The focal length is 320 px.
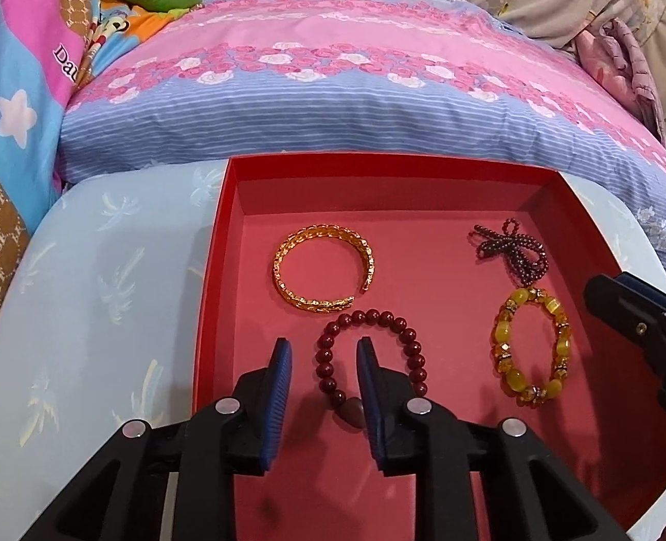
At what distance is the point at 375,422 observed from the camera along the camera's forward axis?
0.08 m

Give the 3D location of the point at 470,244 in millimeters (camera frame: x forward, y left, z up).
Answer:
(205, -95, 18)

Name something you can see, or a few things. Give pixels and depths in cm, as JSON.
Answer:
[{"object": "red tray", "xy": [213, 257], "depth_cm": 13.1}]

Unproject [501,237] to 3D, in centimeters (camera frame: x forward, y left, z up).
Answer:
(19.6, -11.7, 2.2)

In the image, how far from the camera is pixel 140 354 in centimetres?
14.9

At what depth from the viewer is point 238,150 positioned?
0.28 metres

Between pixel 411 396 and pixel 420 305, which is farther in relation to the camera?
pixel 420 305

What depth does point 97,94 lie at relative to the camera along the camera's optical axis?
0.25 meters

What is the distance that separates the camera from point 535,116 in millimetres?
283

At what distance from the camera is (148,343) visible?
0.502 feet

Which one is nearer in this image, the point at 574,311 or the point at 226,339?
the point at 226,339

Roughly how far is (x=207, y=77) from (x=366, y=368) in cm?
31.0

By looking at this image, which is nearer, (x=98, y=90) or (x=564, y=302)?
(x=564, y=302)

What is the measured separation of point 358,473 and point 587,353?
0.558ft

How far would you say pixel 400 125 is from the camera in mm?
276

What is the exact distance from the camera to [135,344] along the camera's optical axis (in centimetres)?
15.2

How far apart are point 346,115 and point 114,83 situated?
0.29 meters

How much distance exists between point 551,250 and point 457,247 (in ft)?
0.29
